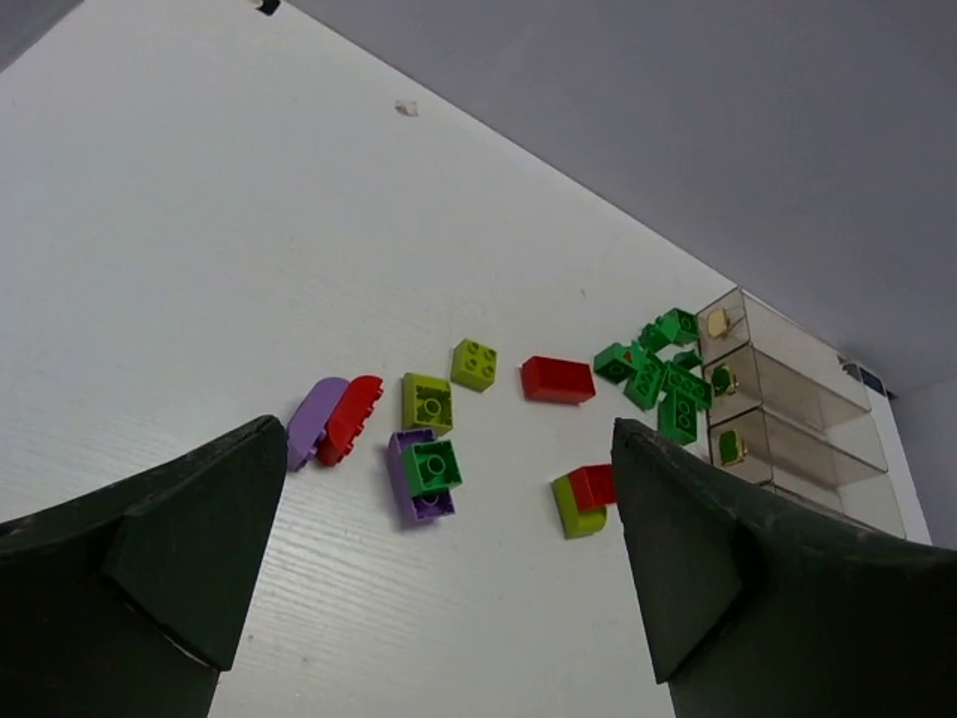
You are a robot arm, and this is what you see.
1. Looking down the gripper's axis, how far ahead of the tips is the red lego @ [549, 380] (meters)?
Looks like 0.230 meters.
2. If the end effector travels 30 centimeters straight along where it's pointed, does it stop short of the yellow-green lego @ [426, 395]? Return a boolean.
false
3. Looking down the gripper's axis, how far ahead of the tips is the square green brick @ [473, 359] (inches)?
Something like 8.8 inches.
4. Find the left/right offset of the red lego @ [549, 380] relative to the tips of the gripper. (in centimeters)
I'd say 7.4 centimeters to the right.
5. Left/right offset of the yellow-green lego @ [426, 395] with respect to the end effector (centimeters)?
That's 2.7 centimeters to the left.
